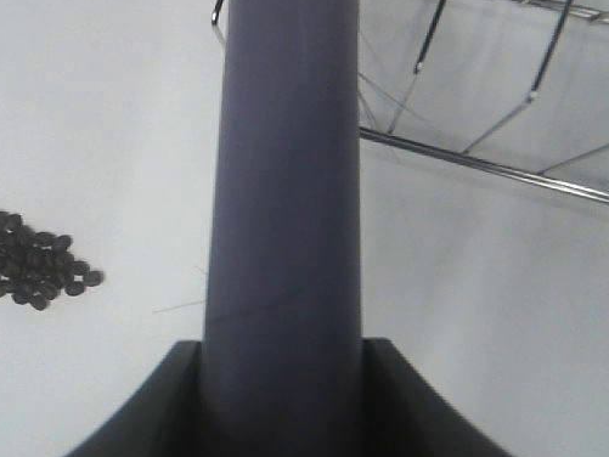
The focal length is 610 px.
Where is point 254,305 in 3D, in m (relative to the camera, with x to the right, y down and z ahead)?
(-0.008, 0.013, 0.101)

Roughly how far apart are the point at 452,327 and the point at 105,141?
0.204 metres

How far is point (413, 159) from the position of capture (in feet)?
1.004

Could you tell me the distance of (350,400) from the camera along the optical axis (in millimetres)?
102

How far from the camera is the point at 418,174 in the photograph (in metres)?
0.306

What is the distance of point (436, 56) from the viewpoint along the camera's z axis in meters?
0.305

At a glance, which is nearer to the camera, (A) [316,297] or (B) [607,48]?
(A) [316,297]

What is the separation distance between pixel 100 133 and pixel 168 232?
2.55 inches

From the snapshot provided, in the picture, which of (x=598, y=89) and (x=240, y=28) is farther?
(x=598, y=89)

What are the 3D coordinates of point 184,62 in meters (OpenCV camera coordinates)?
(-0.063, -0.087, 0.315)

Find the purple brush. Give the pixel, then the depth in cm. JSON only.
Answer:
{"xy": [285, 174], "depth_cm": 10.6}

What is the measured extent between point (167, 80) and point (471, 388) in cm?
22.0

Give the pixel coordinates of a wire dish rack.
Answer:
(522, 89)

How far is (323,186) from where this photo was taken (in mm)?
107

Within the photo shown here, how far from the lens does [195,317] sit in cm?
31.8

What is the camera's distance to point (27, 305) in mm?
325

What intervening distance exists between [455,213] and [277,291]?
0.220m

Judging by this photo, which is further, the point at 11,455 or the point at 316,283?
the point at 11,455

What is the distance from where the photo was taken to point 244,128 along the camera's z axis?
0.360 feet
